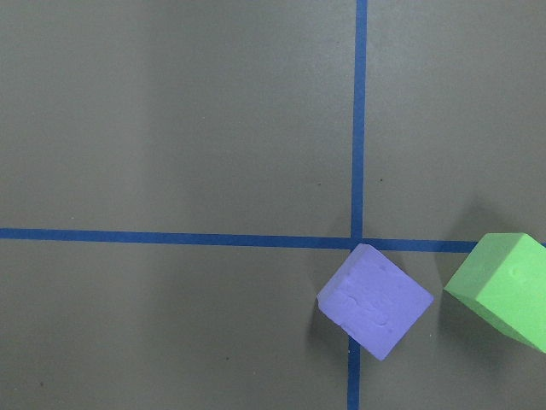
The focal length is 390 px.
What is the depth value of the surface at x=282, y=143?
359 millimetres

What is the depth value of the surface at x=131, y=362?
354 millimetres

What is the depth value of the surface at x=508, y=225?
340 millimetres

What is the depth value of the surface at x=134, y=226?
363 millimetres

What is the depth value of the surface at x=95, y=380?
355 millimetres

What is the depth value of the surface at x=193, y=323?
353 millimetres

